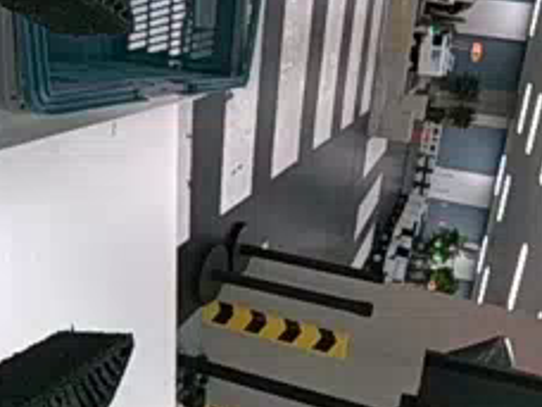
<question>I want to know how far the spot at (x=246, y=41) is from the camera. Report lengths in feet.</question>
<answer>1.7 ft</answer>
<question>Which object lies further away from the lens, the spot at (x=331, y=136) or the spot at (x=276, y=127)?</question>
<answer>the spot at (x=331, y=136)</answer>
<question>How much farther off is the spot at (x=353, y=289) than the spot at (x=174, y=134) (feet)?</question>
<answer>8.2 ft</answer>
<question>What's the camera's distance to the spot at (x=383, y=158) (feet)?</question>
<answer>28.4 ft</answer>
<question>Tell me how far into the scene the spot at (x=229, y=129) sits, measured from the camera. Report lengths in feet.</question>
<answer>8.9 ft</answer>
